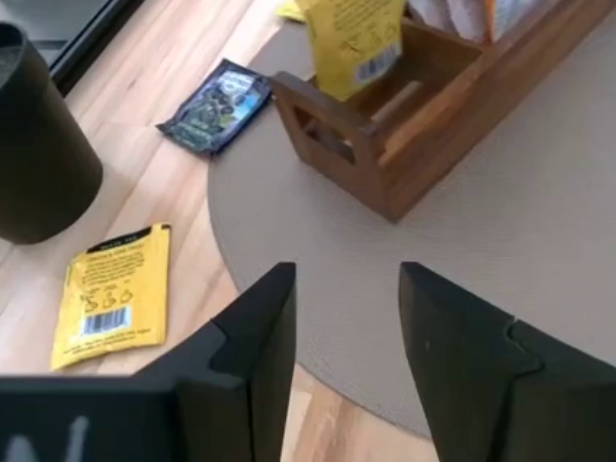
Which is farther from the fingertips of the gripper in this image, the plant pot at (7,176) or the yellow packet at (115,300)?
The plant pot.
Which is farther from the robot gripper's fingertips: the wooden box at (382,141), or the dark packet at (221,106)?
The dark packet.
